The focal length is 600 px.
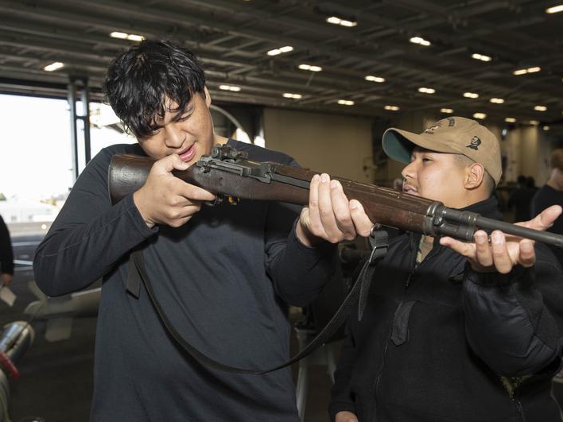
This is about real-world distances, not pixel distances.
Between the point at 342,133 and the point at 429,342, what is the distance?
24.8 m

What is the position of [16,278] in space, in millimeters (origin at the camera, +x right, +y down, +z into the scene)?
(-5966, 1521, 13602)

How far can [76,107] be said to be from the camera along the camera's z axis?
16.1 metres

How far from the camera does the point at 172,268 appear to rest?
160cm

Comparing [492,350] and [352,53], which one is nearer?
[492,350]

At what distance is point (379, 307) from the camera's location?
2.18 m

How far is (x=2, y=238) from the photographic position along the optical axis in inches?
284

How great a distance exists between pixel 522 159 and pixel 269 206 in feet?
107

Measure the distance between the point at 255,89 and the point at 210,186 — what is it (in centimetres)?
1881

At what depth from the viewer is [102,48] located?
14.3 m

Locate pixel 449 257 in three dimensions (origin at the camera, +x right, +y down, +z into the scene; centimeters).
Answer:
(56, 15, 199)

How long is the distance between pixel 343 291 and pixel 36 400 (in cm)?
406

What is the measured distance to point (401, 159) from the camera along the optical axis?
2445mm

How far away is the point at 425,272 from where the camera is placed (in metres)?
2.03

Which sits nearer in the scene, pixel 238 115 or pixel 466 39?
pixel 466 39

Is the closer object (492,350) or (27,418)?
(492,350)

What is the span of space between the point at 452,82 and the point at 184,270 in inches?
774

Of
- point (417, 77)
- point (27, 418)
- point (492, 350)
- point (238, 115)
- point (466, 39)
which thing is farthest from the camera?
point (238, 115)

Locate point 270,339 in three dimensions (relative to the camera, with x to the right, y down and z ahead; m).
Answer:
(-0.03, 0.34, 1.60)

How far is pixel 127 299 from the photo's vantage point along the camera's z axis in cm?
162

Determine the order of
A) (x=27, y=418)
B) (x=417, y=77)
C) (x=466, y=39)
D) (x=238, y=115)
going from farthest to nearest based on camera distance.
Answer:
1. (x=238, y=115)
2. (x=417, y=77)
3. (x=466, y=39)
4. (x=27, y=418)

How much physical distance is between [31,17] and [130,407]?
470 inches

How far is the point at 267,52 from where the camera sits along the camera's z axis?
1531 centimetres
